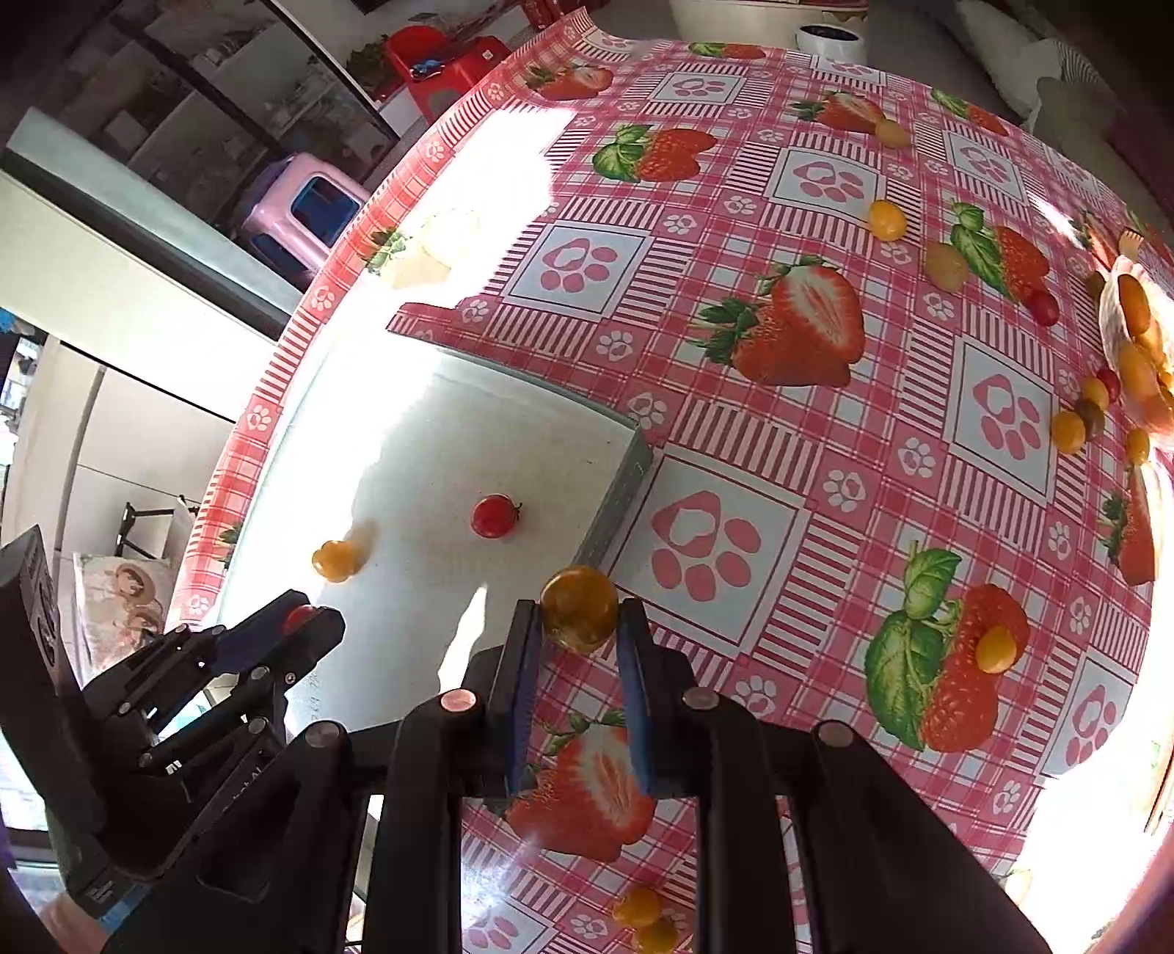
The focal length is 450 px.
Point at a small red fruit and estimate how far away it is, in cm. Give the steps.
Location: (495, 514)
Edge pixels: (481, 536), (507, 497)
Apparent size = √((507 - 481)² + (536 - 497)²) = 47 px
Real size ≈ 2.1 cm
Depth = focal length · real size / apparent size = 450 · 2.1 / 47 = 20.1 cm
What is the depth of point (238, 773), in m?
0.09
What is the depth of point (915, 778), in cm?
12.3
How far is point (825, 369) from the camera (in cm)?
17.8
